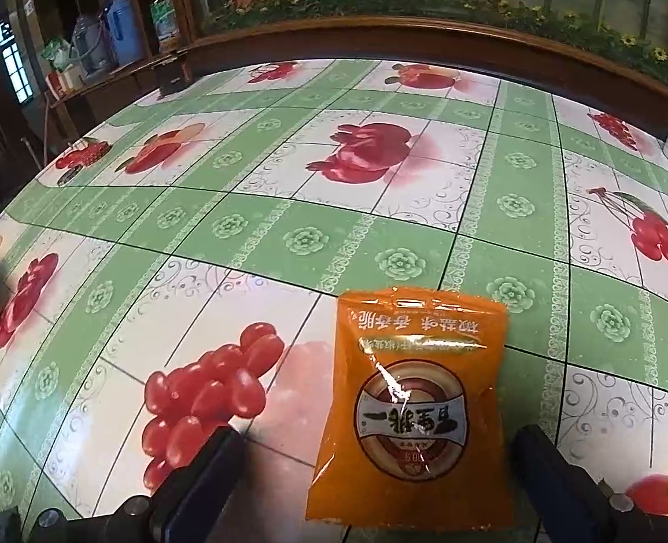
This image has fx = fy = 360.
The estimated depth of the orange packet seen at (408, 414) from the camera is 102 millimetres.
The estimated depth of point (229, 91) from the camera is 393 millimetres.
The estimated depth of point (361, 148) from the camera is 240 millimetres.
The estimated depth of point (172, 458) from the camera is 111 millimetres.
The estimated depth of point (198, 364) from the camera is 137 millimetres.
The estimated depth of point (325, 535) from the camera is 89 millimetres.
